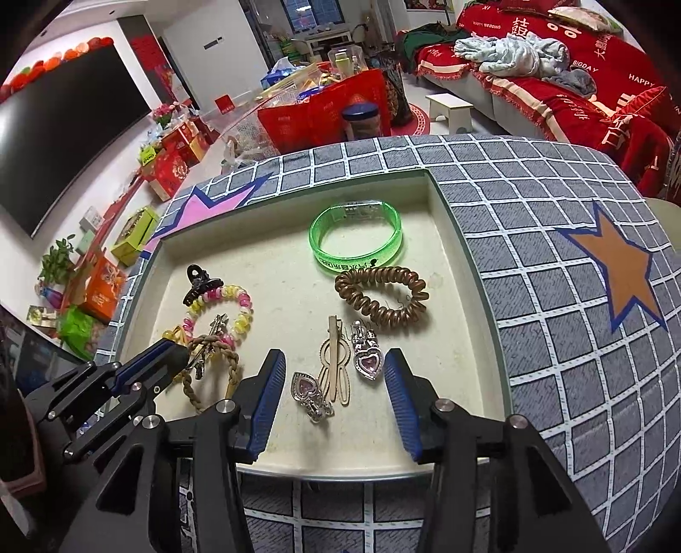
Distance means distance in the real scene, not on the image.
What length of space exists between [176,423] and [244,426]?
0.03m

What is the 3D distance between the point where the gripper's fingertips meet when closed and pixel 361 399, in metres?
0.03

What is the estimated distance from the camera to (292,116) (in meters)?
0.52

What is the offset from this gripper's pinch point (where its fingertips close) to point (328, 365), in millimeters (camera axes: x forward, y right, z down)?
(29, -4, 10)

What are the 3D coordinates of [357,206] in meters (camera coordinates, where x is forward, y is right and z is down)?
(0.213, 0.020, -0.071)

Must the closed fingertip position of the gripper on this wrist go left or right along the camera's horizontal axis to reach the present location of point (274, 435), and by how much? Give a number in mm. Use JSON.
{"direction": "left", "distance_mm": 38}

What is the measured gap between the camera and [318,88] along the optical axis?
2.179ft

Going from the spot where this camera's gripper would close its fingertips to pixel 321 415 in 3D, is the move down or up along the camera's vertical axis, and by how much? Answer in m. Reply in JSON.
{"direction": "down", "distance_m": 0.037}

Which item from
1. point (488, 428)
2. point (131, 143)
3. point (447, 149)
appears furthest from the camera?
point (131, 143)

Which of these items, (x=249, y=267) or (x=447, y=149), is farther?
(x=447, y=149)

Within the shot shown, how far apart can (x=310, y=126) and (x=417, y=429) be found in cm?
63.1

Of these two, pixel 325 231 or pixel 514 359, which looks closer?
pixel 514 359

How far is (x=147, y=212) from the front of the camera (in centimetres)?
139.9

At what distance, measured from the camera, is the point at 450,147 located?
0.26 meters

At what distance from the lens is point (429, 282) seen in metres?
0.17

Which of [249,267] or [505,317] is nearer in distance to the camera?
[505,317]

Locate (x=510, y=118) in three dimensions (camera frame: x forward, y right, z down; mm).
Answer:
(827, 840, -819)

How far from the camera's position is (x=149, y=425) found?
61 mm

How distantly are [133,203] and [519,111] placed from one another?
2.45 m

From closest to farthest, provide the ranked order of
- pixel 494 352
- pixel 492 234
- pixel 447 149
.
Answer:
pixel 494 352
pixel 492 234
pixel 447 149

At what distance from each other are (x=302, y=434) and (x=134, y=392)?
104 mm

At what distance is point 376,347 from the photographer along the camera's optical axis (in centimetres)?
15.3

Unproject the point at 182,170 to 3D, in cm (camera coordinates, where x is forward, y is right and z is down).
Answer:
(184.2, -132.2, -105.7)

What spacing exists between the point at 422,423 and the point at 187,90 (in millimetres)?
4911

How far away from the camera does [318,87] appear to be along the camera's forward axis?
26.22 inches

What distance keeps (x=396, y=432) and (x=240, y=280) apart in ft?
0.56

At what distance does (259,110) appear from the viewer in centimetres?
53.5
